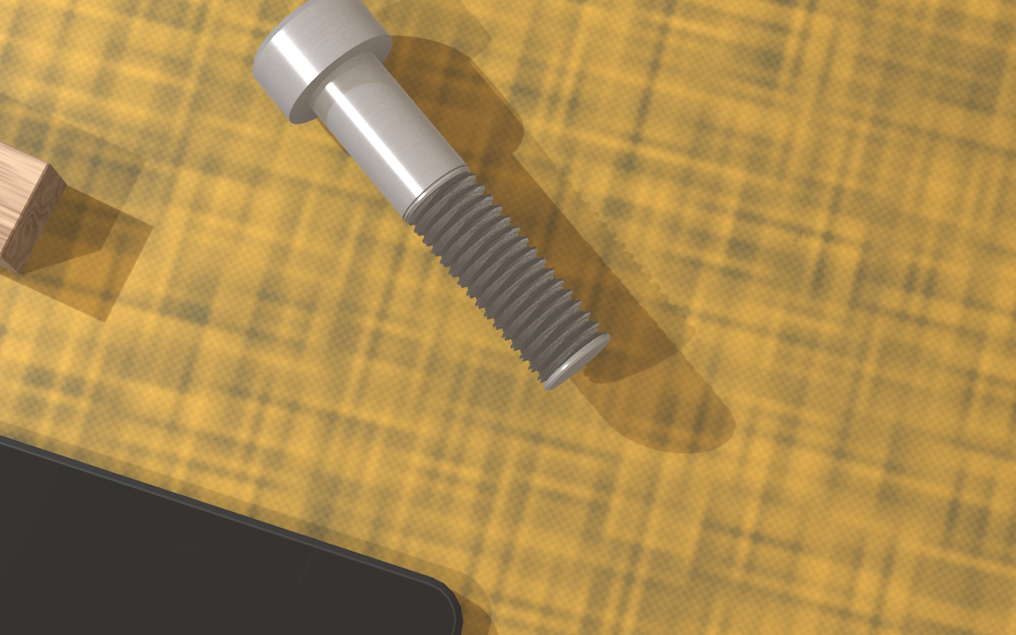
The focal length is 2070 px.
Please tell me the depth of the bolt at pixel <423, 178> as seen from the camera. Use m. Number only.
0.471
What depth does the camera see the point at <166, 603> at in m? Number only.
0.470
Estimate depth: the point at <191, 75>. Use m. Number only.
0.502
